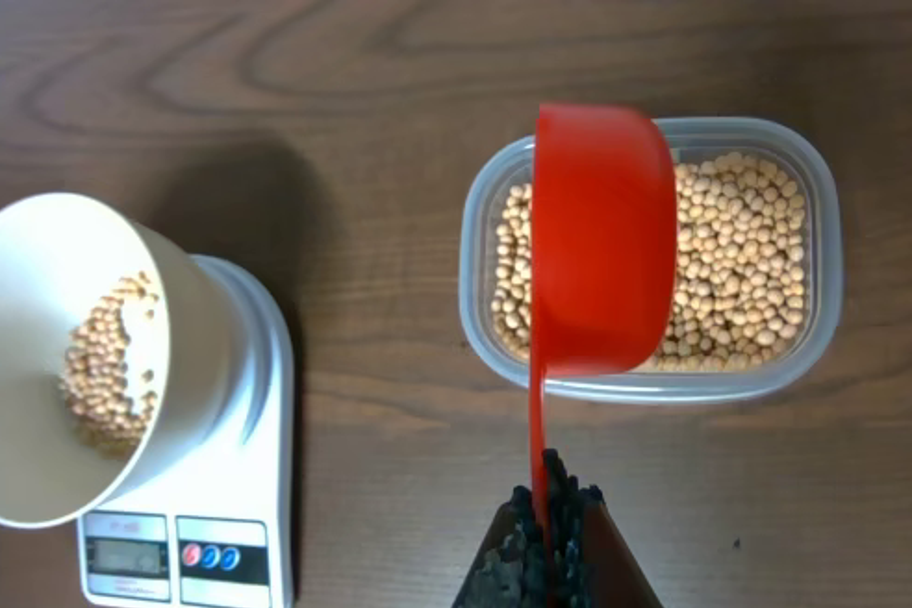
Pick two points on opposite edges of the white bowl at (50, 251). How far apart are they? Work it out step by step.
Real size ≈ 15.9 cm
Edge pixels: (93, 201), (93, 506)
Apparent size = 506 − 201 = 305 px
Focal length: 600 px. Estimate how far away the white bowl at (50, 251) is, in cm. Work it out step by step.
Depth = focal length × real size ÷ apparent size = 600 × 15.9 ÷ 305 = 31.3 cm
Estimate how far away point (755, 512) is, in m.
0.30
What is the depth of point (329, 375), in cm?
37.0
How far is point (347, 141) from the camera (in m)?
0.38
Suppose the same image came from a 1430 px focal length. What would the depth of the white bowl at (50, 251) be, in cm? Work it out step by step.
Depth = focal length × real size ÷ apparent size = 1430 × 15.9 ÷ 305 = 74.5 cm
